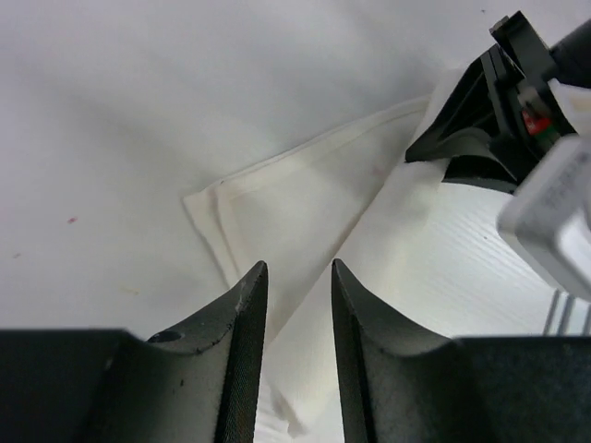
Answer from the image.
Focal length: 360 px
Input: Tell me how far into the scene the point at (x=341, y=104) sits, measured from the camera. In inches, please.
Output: roughly 10.2 inches
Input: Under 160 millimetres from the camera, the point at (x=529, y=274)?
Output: no
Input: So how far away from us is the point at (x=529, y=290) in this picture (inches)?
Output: roughly 12.0 inches
